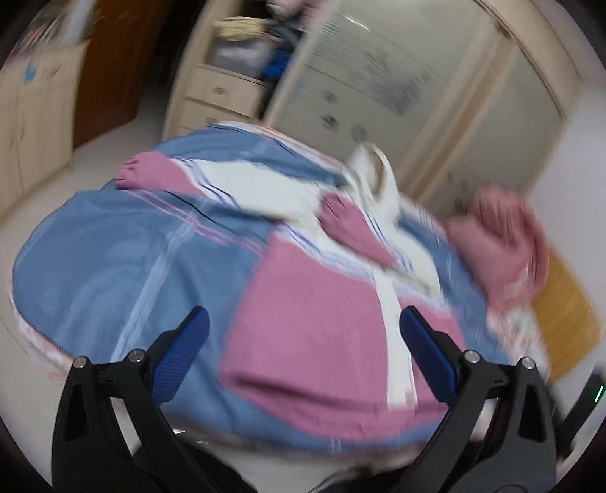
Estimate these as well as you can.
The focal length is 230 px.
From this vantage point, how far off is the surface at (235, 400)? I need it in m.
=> Approximately 0.220 m.
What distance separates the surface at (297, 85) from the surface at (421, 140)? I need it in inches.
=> About 29.0 in, straight-line.
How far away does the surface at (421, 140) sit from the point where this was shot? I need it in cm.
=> 110.5 cm.
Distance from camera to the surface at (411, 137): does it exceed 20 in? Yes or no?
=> Yes.
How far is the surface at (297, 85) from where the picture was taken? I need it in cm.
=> Somewhere near 99.2 cm.
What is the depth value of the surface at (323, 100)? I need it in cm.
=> I'd estimate 103.4 cm.
